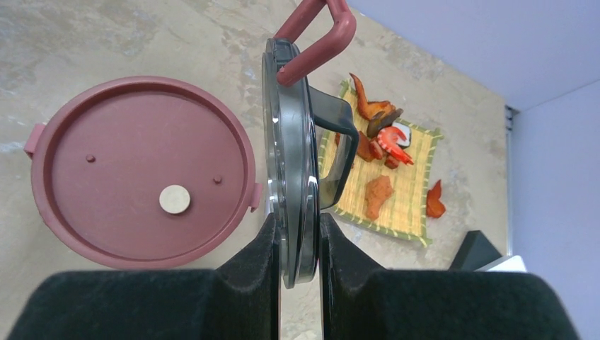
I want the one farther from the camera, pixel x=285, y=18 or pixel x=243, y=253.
It's pixel x=285, y=18.
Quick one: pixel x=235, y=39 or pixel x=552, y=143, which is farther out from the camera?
The farther one is pixel x=552, y=143.
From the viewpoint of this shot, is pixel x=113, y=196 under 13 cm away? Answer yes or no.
No
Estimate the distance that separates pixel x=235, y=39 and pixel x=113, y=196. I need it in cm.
approx 34.0 cm
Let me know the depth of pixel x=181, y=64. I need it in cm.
About 42.5 cm from the camera.
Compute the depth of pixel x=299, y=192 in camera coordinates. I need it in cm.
Around 12.5 cm.
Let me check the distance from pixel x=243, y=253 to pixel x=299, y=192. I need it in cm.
Estimated: 3.7 cm.
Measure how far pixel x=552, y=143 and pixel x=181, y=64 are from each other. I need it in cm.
Around 75.0 cm.
